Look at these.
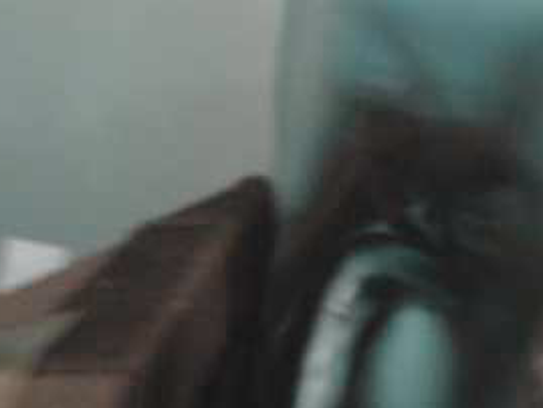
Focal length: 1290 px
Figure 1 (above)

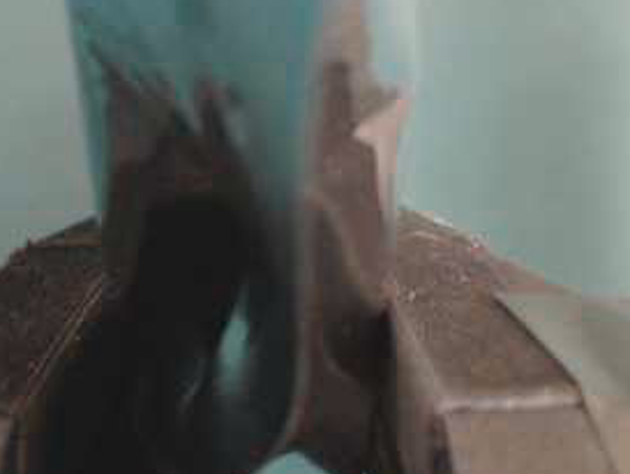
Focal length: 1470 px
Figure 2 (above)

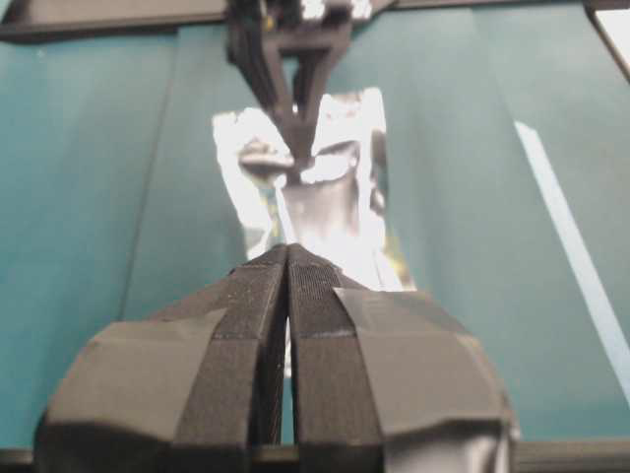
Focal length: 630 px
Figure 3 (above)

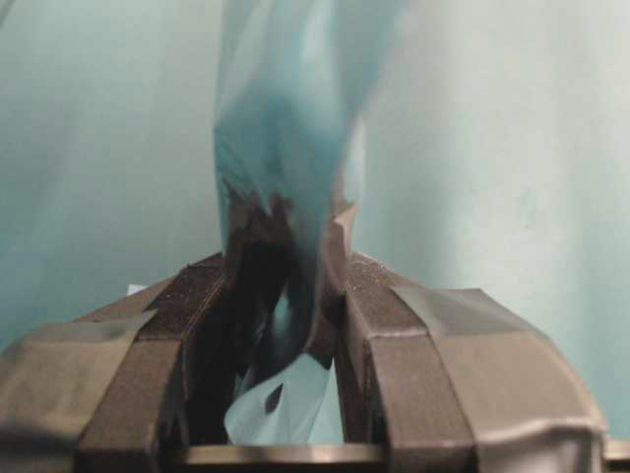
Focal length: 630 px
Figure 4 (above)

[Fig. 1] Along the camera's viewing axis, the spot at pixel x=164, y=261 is 11.2 cm out.
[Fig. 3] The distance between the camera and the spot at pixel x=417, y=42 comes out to 67.4 cm.
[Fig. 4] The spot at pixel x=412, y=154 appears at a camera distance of 23.8 cm.
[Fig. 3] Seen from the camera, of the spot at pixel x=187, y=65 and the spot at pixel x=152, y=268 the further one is the spot at pixel x=187, y=65.
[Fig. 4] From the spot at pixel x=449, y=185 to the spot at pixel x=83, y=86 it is 14.3 cm.
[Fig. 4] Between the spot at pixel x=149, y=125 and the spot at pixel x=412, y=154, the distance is 9.9 cm.
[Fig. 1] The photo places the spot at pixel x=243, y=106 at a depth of 23.4 cm.
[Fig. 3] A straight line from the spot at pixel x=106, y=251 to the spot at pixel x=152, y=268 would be 4.8 cm long.
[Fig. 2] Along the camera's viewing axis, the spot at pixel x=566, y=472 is 7.9 cm out.
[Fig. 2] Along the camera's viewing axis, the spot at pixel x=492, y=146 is 22.5 cm out.
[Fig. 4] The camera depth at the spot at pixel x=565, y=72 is 26.0 cm.
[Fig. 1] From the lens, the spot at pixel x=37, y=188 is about 22.3 cm away.
